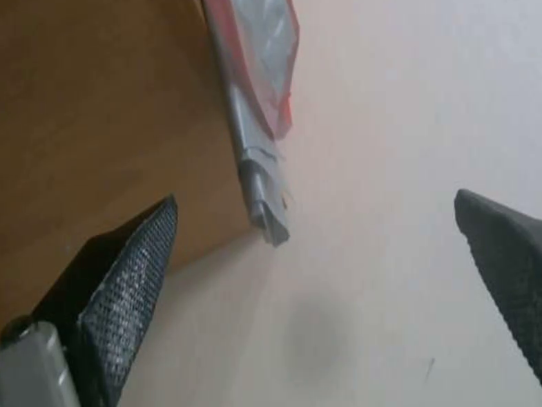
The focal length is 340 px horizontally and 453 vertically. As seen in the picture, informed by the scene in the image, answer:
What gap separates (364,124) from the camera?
1.323 ft

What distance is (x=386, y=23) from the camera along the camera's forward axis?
411 millimetres

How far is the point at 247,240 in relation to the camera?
41.7 centimetres

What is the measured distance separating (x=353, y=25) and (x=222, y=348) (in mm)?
342

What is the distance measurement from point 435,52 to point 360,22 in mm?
95

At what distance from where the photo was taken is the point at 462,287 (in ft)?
1.18

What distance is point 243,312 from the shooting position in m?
0.41

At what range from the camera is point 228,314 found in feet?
1.35

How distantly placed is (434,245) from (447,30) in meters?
0.20

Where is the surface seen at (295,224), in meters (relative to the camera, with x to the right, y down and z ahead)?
(0.030, 0.019, 0.406)

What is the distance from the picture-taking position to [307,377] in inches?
15.11

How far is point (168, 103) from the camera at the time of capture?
18.3 cm

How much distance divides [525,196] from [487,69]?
11.8 cm

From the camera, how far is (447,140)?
0.38 metres

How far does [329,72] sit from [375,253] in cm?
17.7

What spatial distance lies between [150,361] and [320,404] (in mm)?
211

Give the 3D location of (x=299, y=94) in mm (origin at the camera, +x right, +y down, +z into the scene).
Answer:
(35, -104, 423)

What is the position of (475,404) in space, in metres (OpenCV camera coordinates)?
(0.215, 0.159, 0.343)
